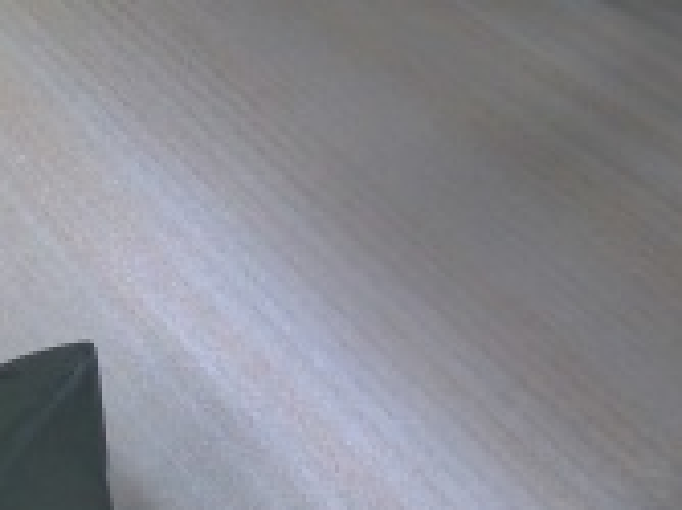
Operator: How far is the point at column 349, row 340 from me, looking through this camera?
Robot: 4.5 in
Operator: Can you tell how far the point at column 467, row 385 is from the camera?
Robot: 4.3 in
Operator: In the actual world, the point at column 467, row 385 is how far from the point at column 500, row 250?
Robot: 0.8 in
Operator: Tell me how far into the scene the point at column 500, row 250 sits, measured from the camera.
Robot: 4.7 in
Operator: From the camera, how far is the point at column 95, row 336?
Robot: 4.5 in
